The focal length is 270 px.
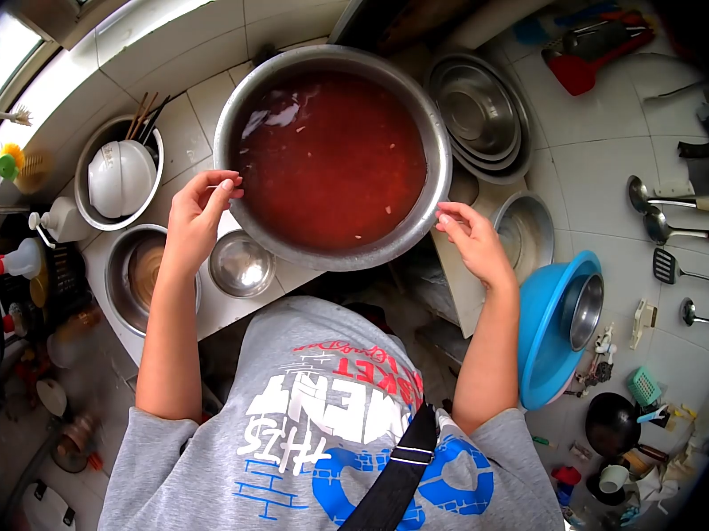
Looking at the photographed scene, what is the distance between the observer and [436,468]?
184 millimetres

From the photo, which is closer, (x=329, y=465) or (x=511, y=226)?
(x=329, y=465)

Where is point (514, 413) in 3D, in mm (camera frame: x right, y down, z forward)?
(214, 191, 275)

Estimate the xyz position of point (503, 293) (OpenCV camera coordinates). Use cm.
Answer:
(19.5, 3.6, 31.9)

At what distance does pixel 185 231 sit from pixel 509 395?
18.23 inches

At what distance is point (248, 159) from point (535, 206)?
2.372ft

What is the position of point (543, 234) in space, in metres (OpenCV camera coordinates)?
(0.543, -0.091, 0.643)

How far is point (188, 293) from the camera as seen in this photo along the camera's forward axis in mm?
266

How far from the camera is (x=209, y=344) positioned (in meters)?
1.366

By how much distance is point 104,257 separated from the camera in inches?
16.11

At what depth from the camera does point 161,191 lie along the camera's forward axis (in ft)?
1.405

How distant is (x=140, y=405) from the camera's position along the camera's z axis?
9.29 inches

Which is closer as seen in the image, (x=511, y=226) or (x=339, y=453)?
(x=339, y=453)

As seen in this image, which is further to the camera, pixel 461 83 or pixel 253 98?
pixel 461 83

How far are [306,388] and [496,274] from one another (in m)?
0.269

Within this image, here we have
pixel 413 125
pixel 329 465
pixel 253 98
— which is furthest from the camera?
pixel 413 125

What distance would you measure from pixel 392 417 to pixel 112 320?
2.050ft

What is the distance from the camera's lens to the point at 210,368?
1.115 m

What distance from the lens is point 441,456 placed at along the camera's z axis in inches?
7.94

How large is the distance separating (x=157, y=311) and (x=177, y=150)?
37.7cm

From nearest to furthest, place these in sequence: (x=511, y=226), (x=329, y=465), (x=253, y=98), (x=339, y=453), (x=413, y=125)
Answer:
(x=329, y=465)
(x=339, y=453)
(x=253, y=98)
(x=413, y=125)
(x=511, y=226)

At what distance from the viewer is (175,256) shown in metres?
0.249

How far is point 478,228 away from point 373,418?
0.887 ft
